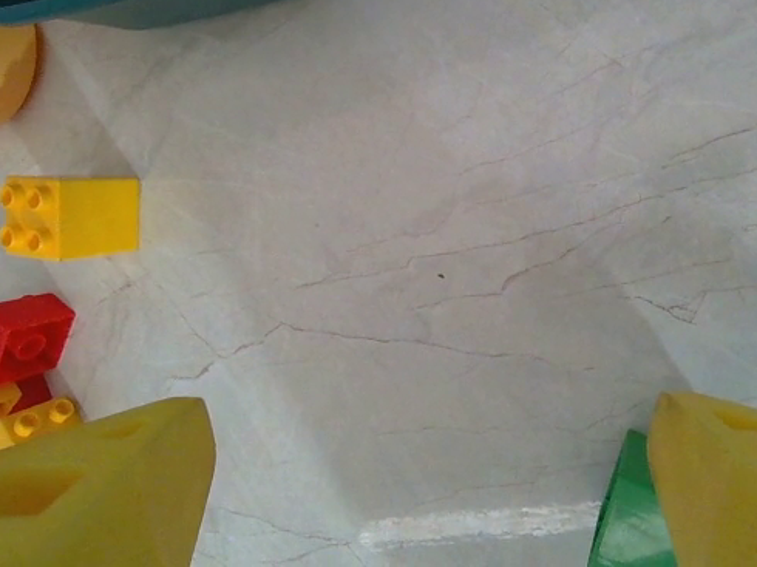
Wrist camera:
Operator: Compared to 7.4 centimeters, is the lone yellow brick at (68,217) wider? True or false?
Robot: false
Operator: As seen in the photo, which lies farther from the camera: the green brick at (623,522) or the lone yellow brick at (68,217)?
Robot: The lone yellow brick is farther.
